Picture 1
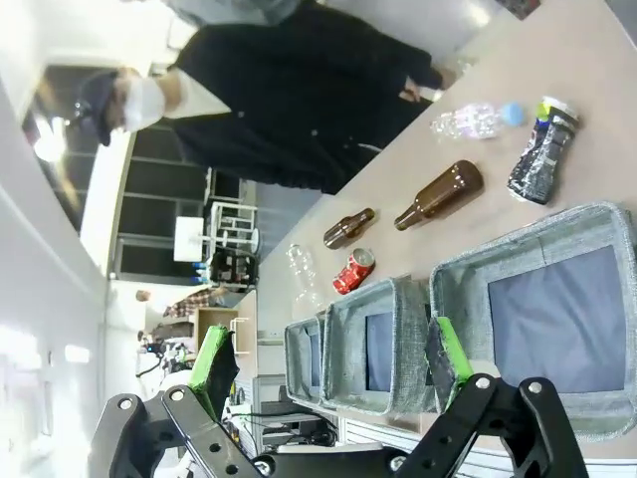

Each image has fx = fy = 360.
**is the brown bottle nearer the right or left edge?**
right

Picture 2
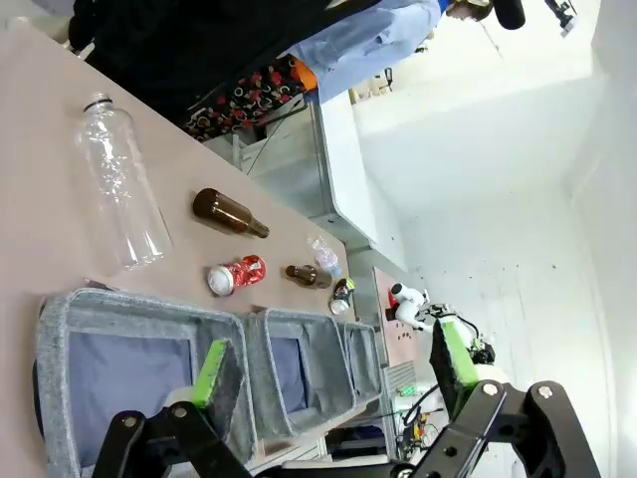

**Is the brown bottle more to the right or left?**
left

